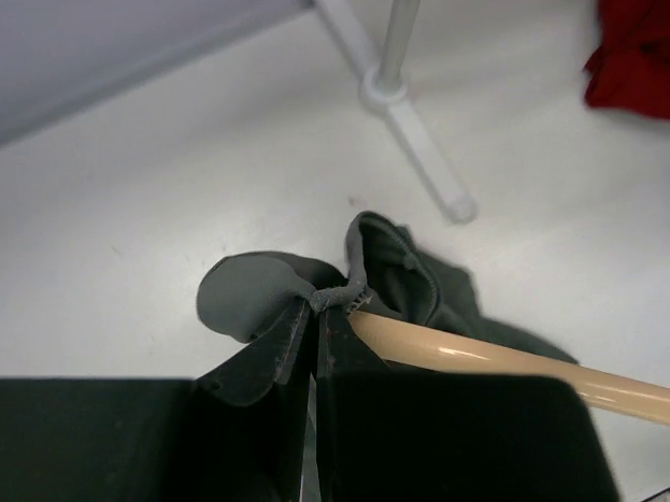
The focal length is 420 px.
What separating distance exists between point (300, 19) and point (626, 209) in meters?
0.470

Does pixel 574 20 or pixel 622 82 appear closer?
pixel 622 82

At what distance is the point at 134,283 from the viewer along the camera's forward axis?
50.2cm

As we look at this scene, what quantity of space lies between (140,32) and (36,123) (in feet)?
0.609

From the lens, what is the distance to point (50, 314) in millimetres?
498

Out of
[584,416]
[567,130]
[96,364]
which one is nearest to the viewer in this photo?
[584,416]

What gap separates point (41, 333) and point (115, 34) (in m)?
0.368

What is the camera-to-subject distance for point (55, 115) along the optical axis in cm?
54.2

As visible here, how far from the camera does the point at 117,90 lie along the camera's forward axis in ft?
1.784

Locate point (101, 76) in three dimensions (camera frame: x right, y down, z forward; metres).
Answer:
(-0.302, -0.226, 0.540)

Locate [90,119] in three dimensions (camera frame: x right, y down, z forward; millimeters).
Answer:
(-315, -169, 537)

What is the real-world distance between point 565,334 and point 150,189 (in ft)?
1.727

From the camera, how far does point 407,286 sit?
0.229m

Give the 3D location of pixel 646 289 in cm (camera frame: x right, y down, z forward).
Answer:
(36.4, 4.5, 48.8)

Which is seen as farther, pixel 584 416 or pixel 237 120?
pixel 237 120

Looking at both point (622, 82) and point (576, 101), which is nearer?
point (622, 82)

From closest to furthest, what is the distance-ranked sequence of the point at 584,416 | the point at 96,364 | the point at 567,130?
1. the point at 584,416
2. the point at 96,364
3. the point at 567,130

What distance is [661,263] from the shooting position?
49.2cm

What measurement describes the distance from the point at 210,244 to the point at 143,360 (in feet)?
0.516

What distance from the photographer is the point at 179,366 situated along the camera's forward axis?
19.12 inches

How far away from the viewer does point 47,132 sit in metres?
0.535

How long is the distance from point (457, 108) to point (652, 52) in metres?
0.221

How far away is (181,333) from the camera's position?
0.491 metres
